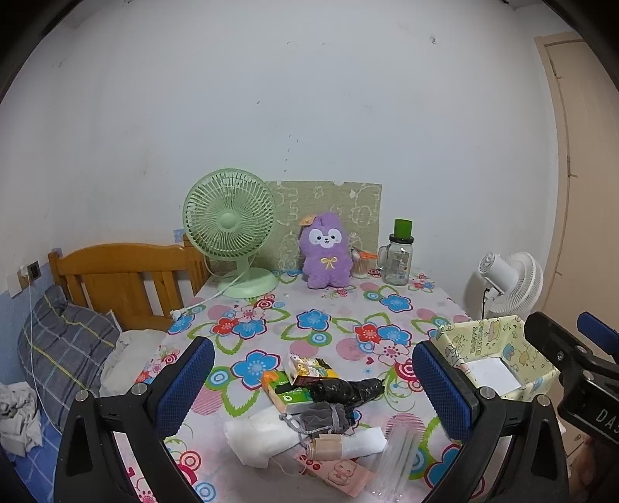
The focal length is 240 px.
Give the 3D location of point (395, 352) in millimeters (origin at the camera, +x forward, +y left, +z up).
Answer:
(409, -156, -154)

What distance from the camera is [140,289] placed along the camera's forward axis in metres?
0.743

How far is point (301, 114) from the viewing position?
0.608 metres

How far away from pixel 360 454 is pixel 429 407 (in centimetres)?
13.9

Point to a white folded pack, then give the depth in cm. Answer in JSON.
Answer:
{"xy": [259, 435], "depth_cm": 23.2}

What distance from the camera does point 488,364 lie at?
32.9 cm

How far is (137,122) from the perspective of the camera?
0.542 m

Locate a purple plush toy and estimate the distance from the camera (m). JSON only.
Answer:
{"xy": [326, 252], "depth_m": 0.649}

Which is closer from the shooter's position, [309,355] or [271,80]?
[309,355]

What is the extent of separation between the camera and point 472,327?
314 millimetres

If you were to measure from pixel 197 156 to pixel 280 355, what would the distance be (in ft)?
2.073

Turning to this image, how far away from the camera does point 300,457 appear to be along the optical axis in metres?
0.222

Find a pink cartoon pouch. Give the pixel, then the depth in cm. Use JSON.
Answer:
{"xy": [341, 472], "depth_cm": 19.7}

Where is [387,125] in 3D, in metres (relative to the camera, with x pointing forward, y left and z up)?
(0.632, -0.242, 0.462)

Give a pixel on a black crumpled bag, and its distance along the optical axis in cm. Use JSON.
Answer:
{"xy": [348, 390], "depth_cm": 28.9}

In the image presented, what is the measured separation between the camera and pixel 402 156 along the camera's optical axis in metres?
0.672

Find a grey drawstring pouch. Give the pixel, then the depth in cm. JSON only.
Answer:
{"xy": [323, 417], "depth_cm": 25.6}

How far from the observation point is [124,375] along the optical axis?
1.302ft

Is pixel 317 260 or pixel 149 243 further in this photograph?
pixel 149 243

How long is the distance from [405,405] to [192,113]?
915 millimetres

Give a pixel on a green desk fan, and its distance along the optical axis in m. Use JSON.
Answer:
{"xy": [230, 236], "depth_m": 0.506}

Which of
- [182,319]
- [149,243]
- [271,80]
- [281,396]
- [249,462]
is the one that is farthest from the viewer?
[149,243]

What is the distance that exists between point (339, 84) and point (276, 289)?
664mm
